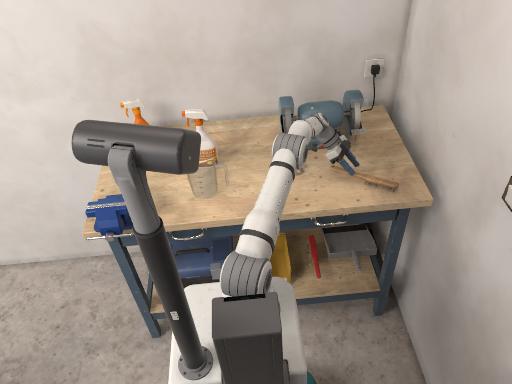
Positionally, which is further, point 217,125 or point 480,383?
point 217,125

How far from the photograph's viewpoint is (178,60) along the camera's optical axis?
1843 mm

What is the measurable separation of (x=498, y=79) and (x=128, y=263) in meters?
1.487

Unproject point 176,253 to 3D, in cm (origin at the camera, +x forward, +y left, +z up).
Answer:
(207.9, 38.1, -29.5)

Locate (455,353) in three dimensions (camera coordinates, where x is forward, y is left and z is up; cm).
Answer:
(165.7, -76.3, -61.8)

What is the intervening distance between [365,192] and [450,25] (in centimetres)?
63.7

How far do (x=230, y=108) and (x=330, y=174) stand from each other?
0.601 m

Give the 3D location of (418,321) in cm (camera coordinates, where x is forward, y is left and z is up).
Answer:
(202.2, -75.8, -60.4)

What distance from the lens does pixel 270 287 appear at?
1152 millimetres

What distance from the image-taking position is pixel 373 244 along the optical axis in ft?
7.417

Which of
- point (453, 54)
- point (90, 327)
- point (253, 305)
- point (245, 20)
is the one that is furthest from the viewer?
point (90, 327)

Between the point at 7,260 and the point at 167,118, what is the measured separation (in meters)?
1.468

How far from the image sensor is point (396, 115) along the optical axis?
2049 mm

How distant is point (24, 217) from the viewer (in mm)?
2405

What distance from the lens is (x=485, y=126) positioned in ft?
4.257

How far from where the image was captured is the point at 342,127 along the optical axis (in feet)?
6.418

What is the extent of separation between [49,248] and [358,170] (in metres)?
1.905

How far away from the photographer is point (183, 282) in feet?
6.833

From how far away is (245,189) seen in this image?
66.90 inches

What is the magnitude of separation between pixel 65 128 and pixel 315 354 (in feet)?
5.304

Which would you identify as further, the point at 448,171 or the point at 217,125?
the point at 217,125

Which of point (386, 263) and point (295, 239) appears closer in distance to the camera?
point (386, 263)

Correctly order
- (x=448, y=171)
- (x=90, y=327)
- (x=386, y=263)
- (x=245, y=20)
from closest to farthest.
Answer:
(x=448, y=171), (x=245, y=20), (x=386, y=263), (x=90, y=327)
